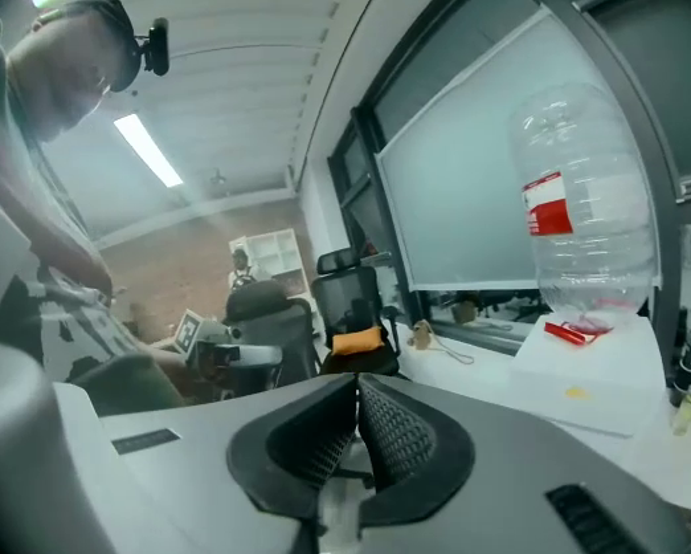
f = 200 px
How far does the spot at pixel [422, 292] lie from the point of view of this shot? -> Maybe 67.1 inches.
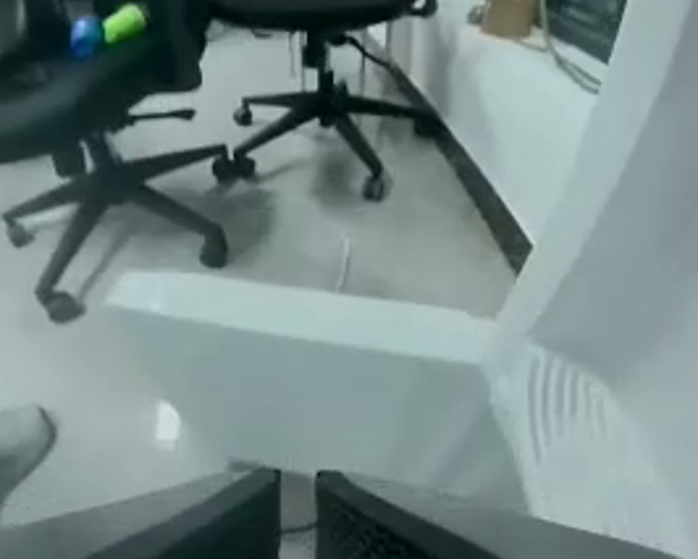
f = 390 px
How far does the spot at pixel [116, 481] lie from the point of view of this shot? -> Maybe 19.4 inches.
